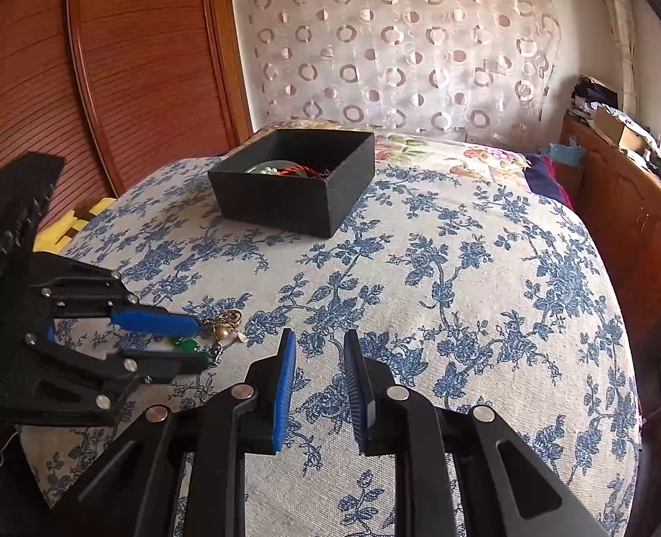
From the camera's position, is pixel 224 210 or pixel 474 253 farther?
pixel 224 210

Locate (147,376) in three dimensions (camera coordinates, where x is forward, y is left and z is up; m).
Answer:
(0.119, 0.097, -0.058)

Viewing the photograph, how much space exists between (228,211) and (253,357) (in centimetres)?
16.5

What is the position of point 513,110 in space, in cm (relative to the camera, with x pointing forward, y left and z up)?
(140.9, -127.4, 108.5)

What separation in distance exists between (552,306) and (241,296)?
9.39 inches

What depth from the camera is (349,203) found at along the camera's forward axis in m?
0.26

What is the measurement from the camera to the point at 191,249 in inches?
9.74

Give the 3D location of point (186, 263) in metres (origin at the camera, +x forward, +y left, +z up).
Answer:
(0.233, 0.131, 0.005)

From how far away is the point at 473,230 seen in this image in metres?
0.24

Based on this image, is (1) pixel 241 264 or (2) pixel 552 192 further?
(2) pixel 552 192

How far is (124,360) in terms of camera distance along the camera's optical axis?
0.11 meters

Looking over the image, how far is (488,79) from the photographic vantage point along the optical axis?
4.453ft

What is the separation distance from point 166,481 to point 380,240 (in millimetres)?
219

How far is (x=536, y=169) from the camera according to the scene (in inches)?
37.07

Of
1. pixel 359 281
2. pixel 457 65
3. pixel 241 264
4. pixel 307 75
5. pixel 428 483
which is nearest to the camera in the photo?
pixel 428 483

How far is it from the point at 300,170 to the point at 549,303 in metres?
0.26

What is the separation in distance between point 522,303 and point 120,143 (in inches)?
44.57

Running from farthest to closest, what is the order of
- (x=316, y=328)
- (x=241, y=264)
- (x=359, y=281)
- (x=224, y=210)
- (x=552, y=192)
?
1. (x=552, y=192)
2. (x=224, y=210)
3. (x=241, y=264)
4. (x=359, y=281)
5. (x=316, y=328)

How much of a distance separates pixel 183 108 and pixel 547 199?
4.190ft

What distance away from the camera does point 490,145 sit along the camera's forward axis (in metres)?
1.68

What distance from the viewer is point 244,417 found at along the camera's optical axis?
70 mm

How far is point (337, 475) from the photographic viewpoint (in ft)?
0.36

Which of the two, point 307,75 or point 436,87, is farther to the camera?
point 307,75
